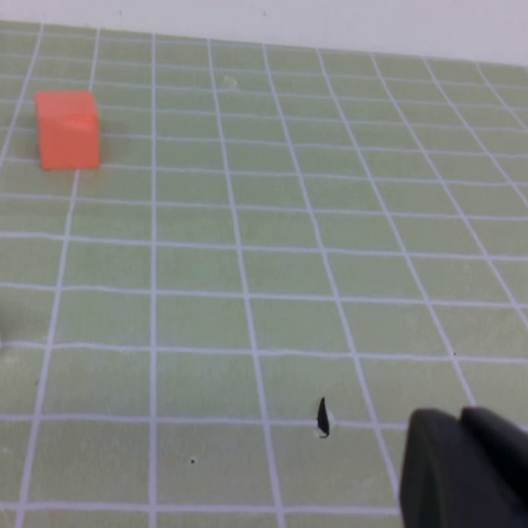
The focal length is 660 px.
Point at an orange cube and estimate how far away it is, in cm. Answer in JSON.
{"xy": [67, 116], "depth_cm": 41.3}
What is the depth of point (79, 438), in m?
0.276
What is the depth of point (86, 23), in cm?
61.1
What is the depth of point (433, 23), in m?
0.609
